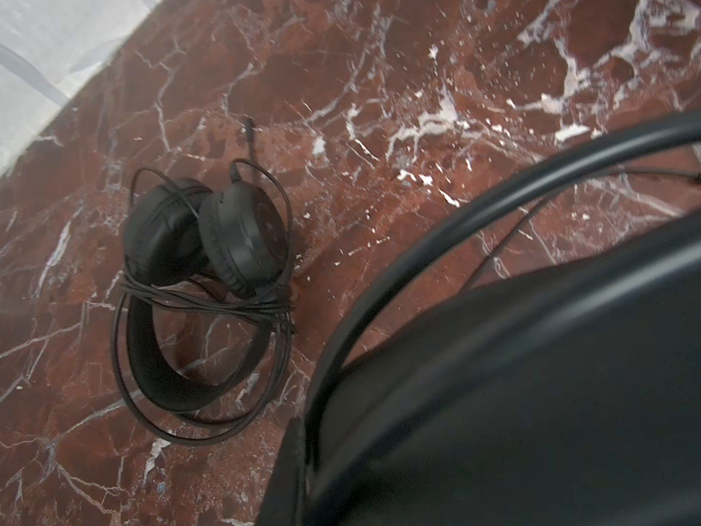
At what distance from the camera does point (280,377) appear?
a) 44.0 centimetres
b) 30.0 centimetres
b
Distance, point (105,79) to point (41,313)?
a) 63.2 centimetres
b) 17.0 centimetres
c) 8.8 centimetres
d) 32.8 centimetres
d
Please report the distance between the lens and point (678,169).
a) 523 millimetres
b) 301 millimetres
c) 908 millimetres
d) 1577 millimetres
b
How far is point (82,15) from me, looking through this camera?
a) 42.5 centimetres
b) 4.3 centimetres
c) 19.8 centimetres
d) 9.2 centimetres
a
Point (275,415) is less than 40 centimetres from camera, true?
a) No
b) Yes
b
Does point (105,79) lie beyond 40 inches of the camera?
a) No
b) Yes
a
